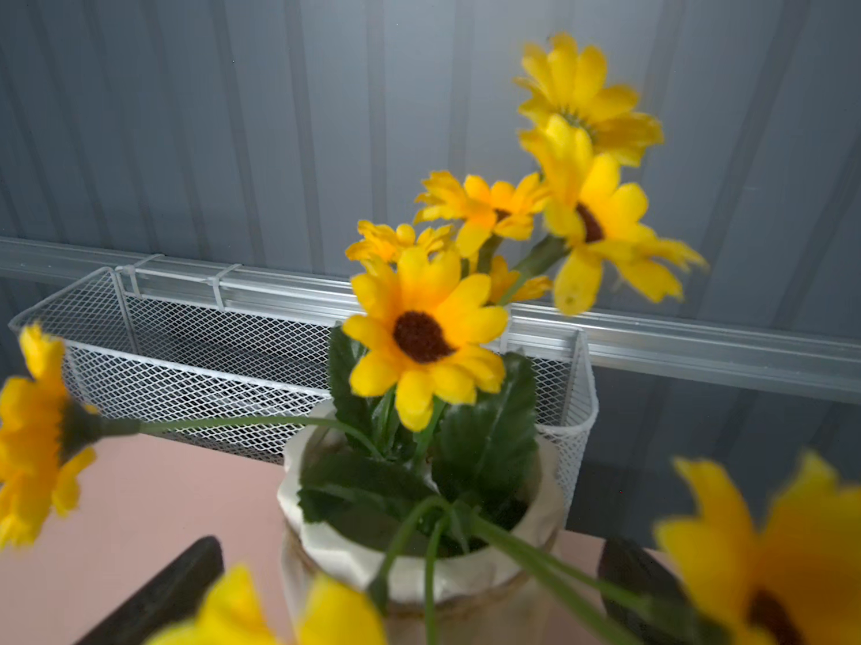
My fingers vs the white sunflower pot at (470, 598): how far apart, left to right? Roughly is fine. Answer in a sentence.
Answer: Seen from the wrist camera, the white sunflower pot at (470, 598) is offset from the fingertips by 1 cm right.
